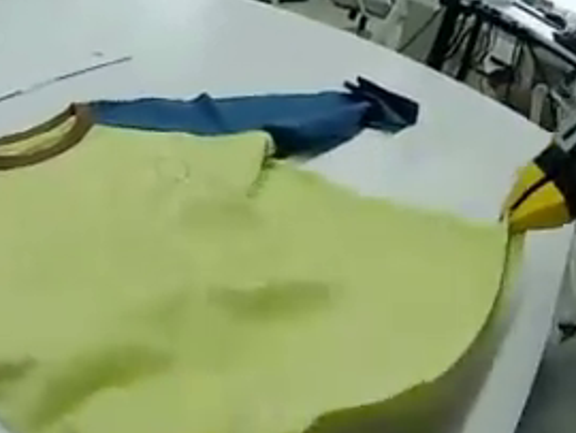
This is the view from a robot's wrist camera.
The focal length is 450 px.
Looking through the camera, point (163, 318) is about 24.2 centimetres away.
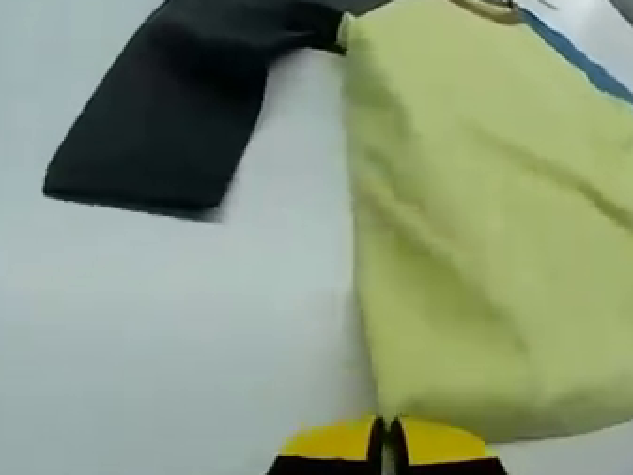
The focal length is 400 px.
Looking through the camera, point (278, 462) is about 8.5 centimetres away.
